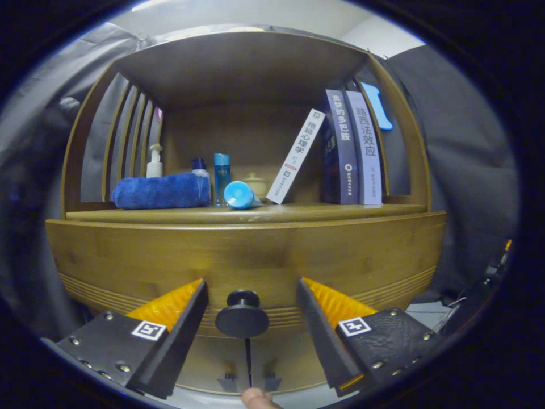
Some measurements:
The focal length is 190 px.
Which of the rolled blue towel at (161, 191) and the pump bottle at (155, 161) is at the front, depth-wise? The rolled blue towel.
Is the cabinet at (395, 261) less than 300 mm out from the lens? Yes.
Pick the farther one: the wooden countertop at (339, 212) or the drawer at (248, 255). The wooden countertop.
I want the one farther from the camera, point (326, 88) or point (342, 144). Point (326, 88).
What depth would a depth sensor at the camera report for point (161, 153)? 485 mm.
What's the depth of point (242, 99) in this frame? 488 mm.
the camera and point (374, 296) less than 100 mm apart? No.
Camera distance of point (176, 82)? 333 mm.
